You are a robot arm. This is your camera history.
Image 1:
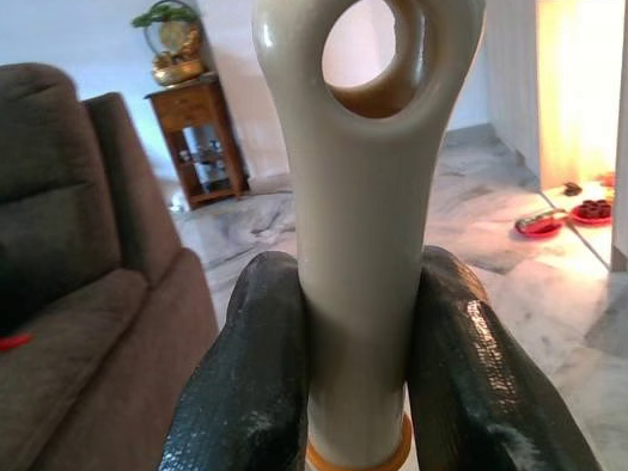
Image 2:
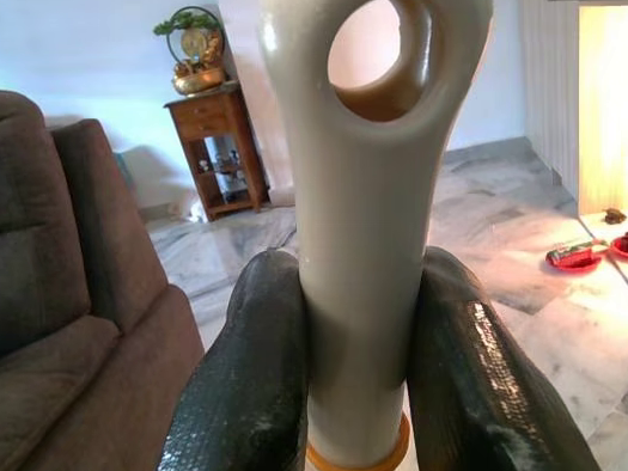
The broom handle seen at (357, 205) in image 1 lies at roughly 6.9 cm from the camera.
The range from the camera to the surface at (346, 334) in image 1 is 8.0 cm.
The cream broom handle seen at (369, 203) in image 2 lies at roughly 6.8 cm from the camera.
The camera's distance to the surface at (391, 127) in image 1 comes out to 6.4 cm.
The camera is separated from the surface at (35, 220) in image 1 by 89.2 cm.
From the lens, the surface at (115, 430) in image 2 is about 85.9 cm away.
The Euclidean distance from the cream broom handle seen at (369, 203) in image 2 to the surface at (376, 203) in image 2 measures 0.1 cm.
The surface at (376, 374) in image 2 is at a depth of 8.5 cm.
